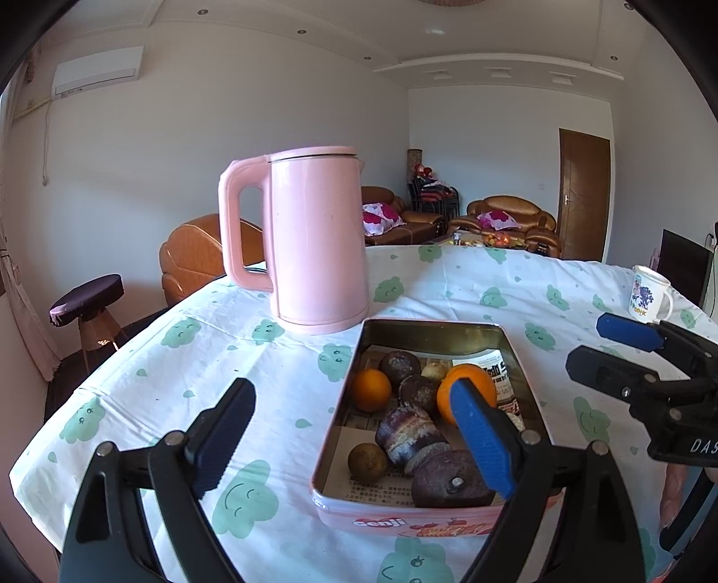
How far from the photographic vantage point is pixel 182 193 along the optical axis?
1.82 meters

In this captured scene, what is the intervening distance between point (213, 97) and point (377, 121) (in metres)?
2.48

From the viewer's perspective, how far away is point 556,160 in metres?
2.77

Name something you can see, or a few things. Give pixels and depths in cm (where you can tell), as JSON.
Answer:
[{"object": "small brownish fruit", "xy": [367, 455], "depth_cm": 16.5}, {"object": "tin", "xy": [431, 338], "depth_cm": 28.5}, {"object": "white mug", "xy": [651, 294]}, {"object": "large orange", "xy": [475, 377]}, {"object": "table", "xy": [449, 287], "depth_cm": 43.5}, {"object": "pink kettle", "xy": [314, 242], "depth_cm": 31.0}]

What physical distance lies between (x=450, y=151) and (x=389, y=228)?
7.466 feet

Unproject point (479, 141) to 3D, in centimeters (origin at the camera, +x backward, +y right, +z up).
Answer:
(-339.7, 200.6, 261.1)

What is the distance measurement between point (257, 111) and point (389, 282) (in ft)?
8.71

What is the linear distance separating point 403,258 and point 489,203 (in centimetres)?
377.0

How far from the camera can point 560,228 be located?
10.294 feet

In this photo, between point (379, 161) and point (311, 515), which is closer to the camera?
point (311, 515)

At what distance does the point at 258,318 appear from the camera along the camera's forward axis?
1.265 feet

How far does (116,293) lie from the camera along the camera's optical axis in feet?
4.18

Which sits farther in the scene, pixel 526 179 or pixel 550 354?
pixel 526 179

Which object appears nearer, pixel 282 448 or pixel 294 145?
pixel 282 448

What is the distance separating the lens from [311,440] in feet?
0.65

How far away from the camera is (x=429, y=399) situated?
0.20m

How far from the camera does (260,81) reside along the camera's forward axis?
6.345ft

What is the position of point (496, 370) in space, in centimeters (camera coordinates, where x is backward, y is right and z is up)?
(-24.3, 14.6, -6.4)
